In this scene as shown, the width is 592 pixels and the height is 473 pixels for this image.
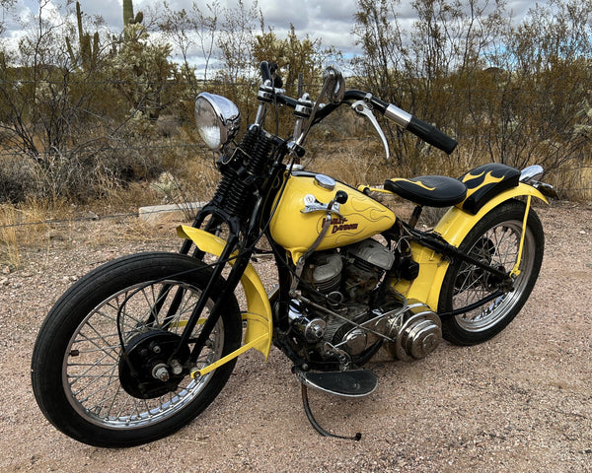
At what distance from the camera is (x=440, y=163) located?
6324mm

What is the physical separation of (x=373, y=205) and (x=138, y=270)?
42.8 inches

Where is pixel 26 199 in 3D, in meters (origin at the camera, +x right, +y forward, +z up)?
(-3.12, 5.60, 0.43)

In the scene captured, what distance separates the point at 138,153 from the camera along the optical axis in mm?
6957

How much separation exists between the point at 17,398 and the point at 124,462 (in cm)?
82

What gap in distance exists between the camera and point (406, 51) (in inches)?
260

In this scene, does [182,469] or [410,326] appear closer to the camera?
[182,469]

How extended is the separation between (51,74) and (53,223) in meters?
2.06

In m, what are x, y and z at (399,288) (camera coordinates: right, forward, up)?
(0.56, 2.64, -0.28)

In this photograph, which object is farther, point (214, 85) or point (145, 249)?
point (214, 85)

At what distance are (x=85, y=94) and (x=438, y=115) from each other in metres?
4.79

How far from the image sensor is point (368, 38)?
6648 mm

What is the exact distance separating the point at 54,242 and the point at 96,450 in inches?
121

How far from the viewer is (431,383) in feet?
8.57

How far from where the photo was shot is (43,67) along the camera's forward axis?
586cm

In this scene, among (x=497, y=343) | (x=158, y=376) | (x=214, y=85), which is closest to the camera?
(x=158, y=376)

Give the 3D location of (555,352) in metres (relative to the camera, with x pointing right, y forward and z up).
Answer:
(1.56, 2.90, -0.69)

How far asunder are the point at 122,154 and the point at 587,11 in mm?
6754

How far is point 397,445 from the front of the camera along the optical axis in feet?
7.09

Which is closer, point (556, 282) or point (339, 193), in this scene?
point (339, 193)

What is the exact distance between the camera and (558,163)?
6531mm

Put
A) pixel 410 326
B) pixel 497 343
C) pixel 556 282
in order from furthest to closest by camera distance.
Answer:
pixel 556 282, pixel 497 343, pixel 410 326

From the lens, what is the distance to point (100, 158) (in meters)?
6.41
